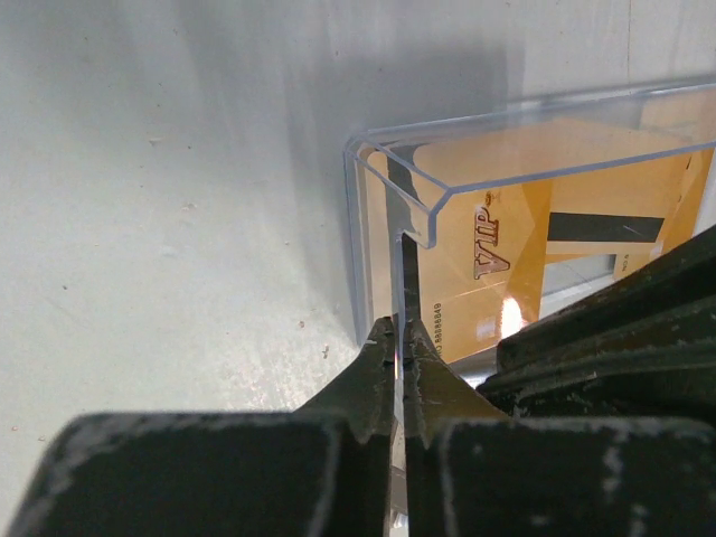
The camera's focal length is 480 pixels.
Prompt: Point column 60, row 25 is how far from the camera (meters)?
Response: About 0.118 meters

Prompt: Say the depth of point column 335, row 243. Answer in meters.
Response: About 0.168 meters

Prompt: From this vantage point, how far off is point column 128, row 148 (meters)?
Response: About 0.134 meters

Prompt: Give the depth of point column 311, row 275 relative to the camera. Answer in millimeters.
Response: About 171 millimeters

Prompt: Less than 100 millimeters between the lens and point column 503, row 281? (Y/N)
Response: N

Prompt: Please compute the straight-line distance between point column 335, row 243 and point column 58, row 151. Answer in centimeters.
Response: About 8.1 centimeters

